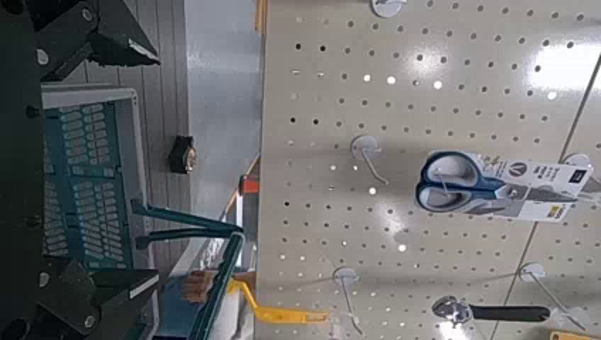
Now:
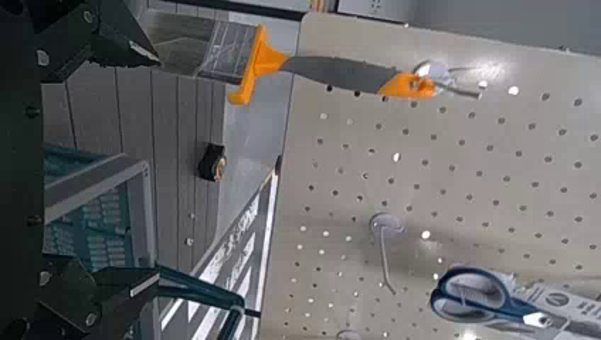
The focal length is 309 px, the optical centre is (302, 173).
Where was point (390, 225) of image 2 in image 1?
[369, 146]
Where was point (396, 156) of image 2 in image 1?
[366, 77]
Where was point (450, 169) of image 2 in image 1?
[413, 84]
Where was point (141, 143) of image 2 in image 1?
hidden
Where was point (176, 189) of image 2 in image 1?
[149, 178]
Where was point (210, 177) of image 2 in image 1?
[181, 169]
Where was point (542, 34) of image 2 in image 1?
hidden
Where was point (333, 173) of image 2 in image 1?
[312, 102]
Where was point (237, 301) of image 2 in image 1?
[236, 229]
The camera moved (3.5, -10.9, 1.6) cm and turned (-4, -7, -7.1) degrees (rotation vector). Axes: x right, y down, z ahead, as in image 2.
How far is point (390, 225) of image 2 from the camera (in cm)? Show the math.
In image 1: (369, 146)
Lens distortion: small
Without the rotation = (369, 146) rotated by (4, 7, 7.1) degrees = (415, 134)
Shift in y = 134 - 225 = -91 px
Pixels from centre = 134 - 173 = -39 px
Depth = (focal length * move down - pixels from centre * move ahead) / shift = (309 * (-10.9) - (-39) * 1.6) / (-91) = (-3368.1 - (-62.4)) / (-91) = -3305.7 / (-91) = 36.3 cm
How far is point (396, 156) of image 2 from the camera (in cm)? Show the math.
In image 1: (366, 77)
Lens distortion: small
Without the rotation = (366, 77) rotated by (4, 7, 7.1) degrees = (422, 60)
Shift in y = 60 - 156 = -96 px
Pixels from centre = 60 - 173 = -113 px
Depth = (focal length * move down - pixels from centre * move ahead) / shift = (309 * (-10.9) - (-113) * 1.6) / (-96) = (-3368.1 - (-180.8)) / (-96) = -3187.3 / (-96) = 33.2 cm
